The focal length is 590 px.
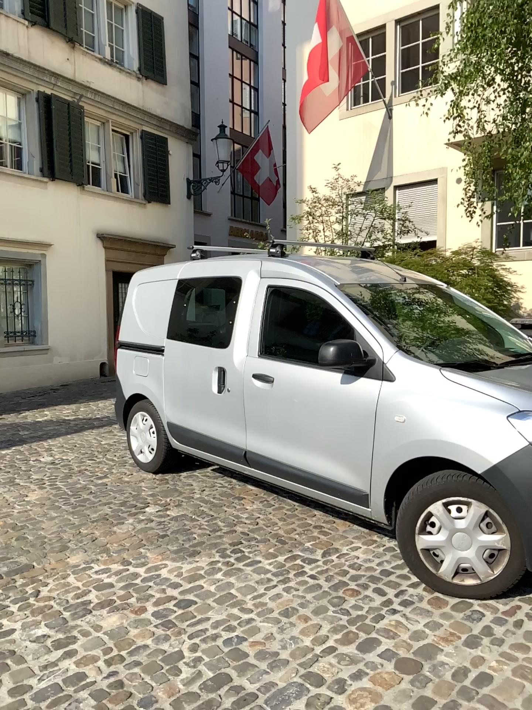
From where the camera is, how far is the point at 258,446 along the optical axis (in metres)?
3.77

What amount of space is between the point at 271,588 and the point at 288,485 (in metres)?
1.19

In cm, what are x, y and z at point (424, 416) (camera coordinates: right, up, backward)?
(76, -30, -284)

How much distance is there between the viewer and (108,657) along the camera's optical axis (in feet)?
7.82

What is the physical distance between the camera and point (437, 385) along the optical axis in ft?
9.41

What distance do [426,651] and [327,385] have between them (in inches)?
55.9

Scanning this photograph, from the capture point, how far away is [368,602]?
275 cm

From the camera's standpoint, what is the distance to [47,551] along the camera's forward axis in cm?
334

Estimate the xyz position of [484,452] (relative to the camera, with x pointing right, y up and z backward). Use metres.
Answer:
(0.96, -0.44, -2.60)

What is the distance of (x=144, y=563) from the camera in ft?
10.5

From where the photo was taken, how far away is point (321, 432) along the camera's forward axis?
335 centimetres

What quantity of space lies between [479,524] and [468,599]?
0.37m

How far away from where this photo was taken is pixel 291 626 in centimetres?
257

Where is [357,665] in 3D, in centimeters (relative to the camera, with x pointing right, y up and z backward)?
(35, -121, -229)

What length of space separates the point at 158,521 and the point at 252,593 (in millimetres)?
1114

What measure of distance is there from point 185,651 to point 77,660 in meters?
0.43

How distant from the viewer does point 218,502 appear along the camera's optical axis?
13.5ft

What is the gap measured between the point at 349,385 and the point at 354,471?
0.47 meters
